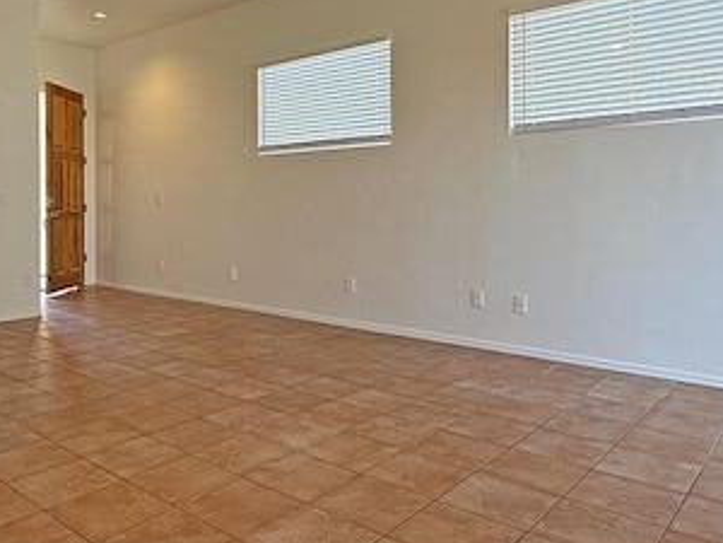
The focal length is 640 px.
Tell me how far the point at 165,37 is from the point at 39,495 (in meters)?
5.70

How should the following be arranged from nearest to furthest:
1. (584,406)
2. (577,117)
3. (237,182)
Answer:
(584,406), (577,117), (237,182)

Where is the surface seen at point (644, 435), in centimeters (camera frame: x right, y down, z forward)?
(124, 72, 314)

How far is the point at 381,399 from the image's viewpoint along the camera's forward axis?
3538 millimetres

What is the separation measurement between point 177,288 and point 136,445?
430 centimetres

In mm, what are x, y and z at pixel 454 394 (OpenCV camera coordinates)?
(476, 656, 3668)

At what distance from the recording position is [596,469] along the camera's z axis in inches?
108

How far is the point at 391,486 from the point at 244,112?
448cm

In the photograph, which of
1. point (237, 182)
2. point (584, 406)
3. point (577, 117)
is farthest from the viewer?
point (237, 182)

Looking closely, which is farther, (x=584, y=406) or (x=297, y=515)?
(x=584, y=406)

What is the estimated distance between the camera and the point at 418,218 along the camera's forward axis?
499cm

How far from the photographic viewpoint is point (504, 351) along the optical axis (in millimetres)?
4658

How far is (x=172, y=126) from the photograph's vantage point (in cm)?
675

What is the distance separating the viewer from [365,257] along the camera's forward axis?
17.5ft

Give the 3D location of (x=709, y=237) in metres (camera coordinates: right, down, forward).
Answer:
(1.92, -0.22, 3.88)

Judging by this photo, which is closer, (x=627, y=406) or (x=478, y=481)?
(x=478, y=481)

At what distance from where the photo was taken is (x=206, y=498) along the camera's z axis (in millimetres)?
2286

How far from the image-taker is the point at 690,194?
3.91 metres

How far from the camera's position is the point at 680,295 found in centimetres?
401

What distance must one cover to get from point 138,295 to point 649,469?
5601 millimetres

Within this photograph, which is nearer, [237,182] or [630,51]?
[630,51]

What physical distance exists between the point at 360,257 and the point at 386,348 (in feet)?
3.12

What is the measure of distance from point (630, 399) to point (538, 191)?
1.44 metres
